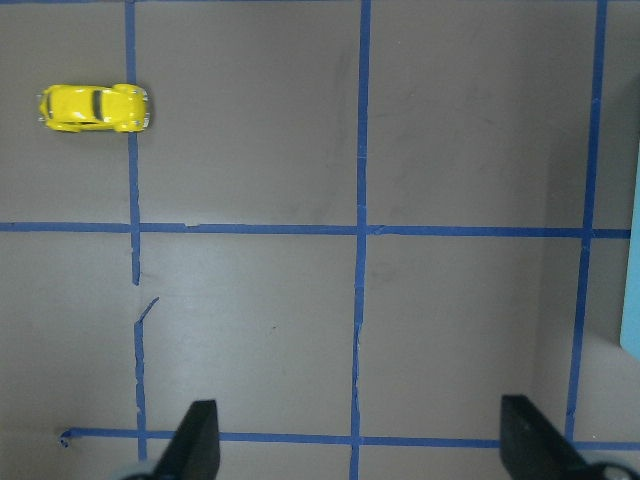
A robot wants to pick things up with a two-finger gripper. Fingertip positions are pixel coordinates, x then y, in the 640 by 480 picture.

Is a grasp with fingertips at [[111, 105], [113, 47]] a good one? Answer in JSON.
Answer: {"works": false, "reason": "finger_hits_object"}

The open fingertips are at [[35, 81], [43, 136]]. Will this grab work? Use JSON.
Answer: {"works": false, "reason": "slips"}

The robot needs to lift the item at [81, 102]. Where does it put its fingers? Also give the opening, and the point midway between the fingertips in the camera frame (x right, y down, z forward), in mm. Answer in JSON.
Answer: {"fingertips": [[94, 78], [98, 140]], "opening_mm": 64, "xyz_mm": [-238, -138, 489]}

